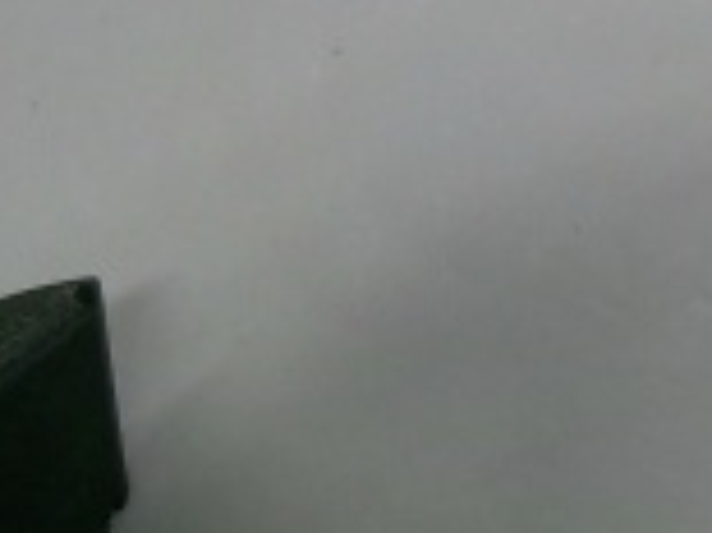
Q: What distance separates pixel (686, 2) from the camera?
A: 117 mm
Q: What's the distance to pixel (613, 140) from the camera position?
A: 111 mm
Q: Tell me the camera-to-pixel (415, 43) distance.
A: 120 mm
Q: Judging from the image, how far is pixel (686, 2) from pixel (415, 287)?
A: 50 mm
